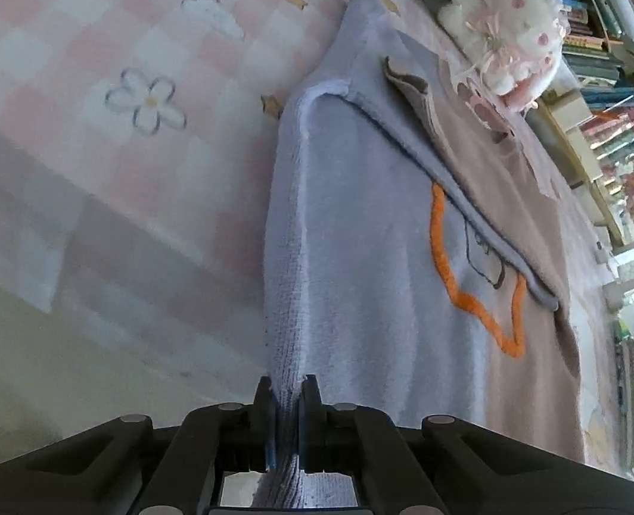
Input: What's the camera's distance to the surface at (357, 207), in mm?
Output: Roughly 240 millimetres
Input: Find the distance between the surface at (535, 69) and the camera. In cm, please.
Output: Roughly 54.2 centimetres
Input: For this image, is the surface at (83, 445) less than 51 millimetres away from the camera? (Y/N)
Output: N
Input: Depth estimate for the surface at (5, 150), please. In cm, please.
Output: Roughly 13.4 centimetres
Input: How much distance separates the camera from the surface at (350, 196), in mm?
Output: Roughly 240 millimetres
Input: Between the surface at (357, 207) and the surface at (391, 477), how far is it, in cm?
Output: Roughly 18.3 centimetres
